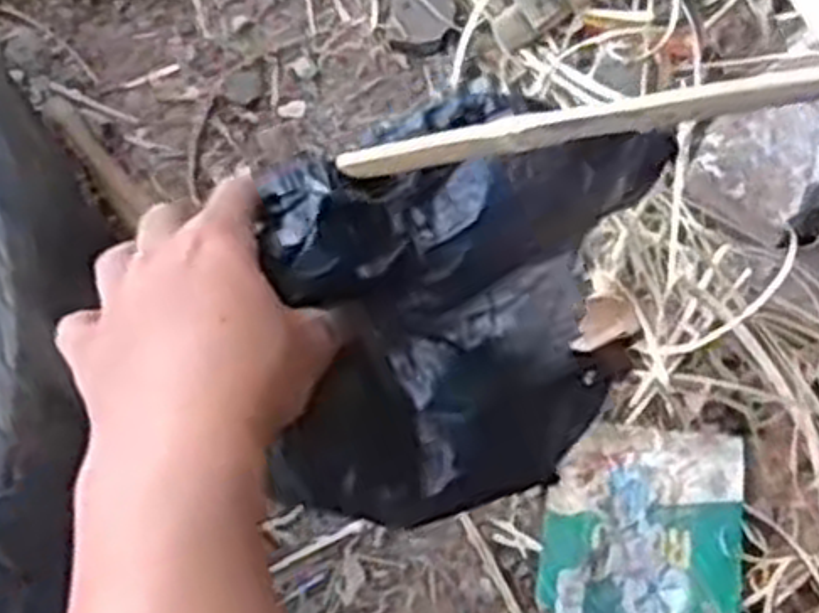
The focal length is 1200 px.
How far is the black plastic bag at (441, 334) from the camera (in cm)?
49.3
